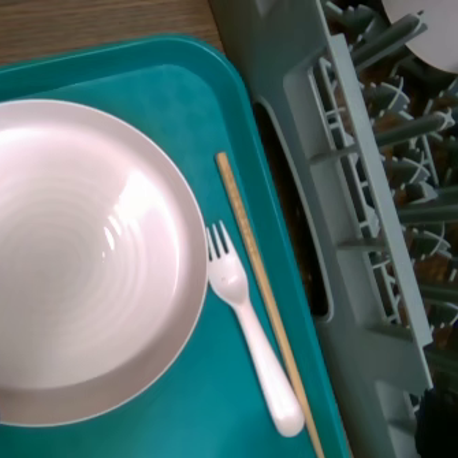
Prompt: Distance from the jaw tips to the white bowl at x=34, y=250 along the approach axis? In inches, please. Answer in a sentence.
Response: Depth-wise, along the approach, the white bowl at x=34, y=250 lies in front of the fingers by 6.5in.

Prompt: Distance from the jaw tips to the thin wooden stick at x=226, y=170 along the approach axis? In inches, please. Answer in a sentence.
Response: Depth-wise, along the approach, the thin wooden stick at x=226, y=170 lies in front of the fingers by 8.4in.

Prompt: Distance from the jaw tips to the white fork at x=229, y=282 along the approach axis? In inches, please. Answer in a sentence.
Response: Depth-wise, along the approach, the white fork at x=229, y=282 lies in front of the fingers by 7.1in.

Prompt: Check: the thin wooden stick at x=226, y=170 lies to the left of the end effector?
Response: no

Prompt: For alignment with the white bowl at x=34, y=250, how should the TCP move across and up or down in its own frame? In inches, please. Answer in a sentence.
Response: The in-plane displacement from the gripper axis to the white bowl at x=34, y=250 amounts to 4.0in left and 1.8in down.

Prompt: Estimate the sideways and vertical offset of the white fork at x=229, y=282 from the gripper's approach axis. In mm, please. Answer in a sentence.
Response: To center the white fork at x=229, y=282 on the tool axis, the gripper moves 15mm right and 77mm down.

